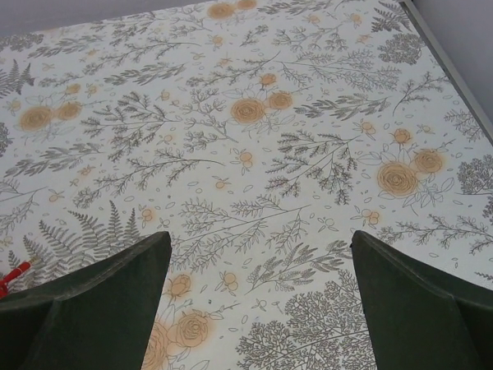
Operator: How much farther forward along the tool axis is the floral cloth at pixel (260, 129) than the fingertips, in centimeters? Tell me briefly.
Robot: About 21.3 cm along the axis.
Operator: how far sideways is the floral cloth from the tool tip
I need it in centimeters. Tell me briefly.
Robot: Should be 0.3 cm left.
